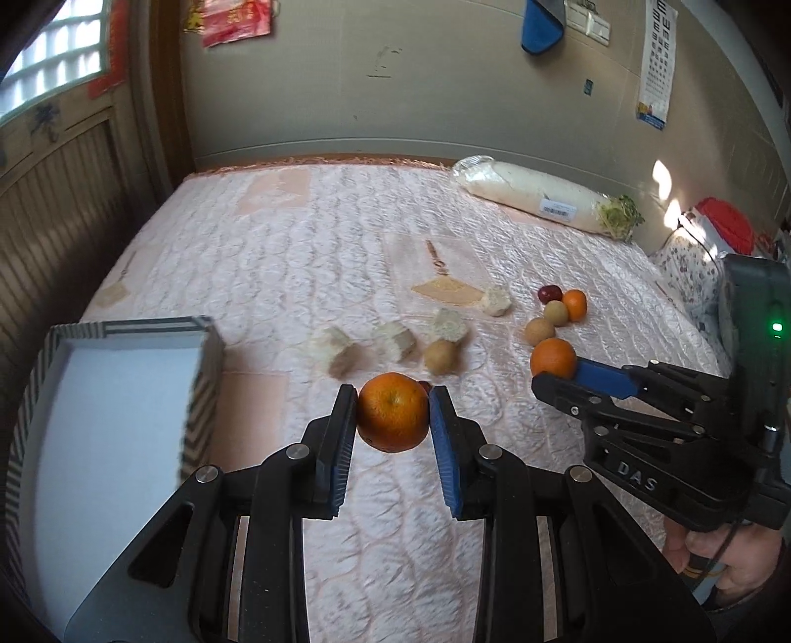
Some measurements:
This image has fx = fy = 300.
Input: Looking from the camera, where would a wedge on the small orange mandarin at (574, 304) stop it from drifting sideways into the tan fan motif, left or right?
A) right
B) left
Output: B
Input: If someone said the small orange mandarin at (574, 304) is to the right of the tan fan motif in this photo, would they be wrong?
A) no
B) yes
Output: A
